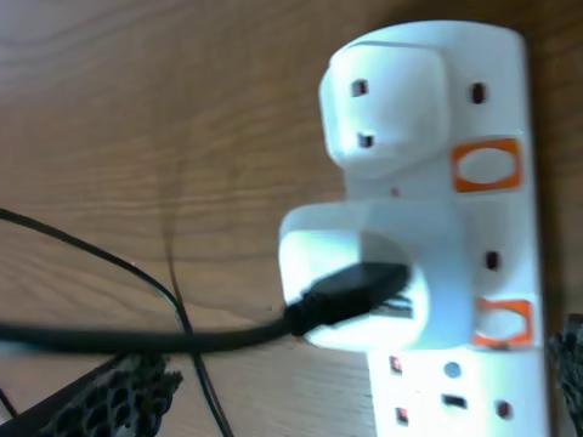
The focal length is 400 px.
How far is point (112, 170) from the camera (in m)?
0.273
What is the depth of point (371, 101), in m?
0.138
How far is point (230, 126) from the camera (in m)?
0.211
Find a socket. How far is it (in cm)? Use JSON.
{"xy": [473, 121], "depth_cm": 12.6}
